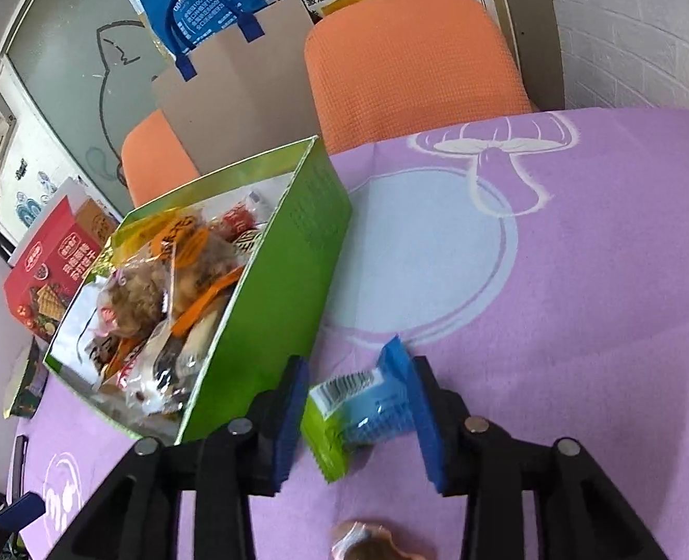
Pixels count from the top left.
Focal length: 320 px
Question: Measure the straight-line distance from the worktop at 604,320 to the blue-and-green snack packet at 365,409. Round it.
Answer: 13 centimetres.

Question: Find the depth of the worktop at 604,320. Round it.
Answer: 12 centimetres.

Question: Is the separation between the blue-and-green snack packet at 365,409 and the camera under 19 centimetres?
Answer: Yes.

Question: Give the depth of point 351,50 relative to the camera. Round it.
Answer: 44 centimetres.

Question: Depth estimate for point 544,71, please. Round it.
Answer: 63 centimetres.

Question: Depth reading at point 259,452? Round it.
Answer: 7 centimetres.

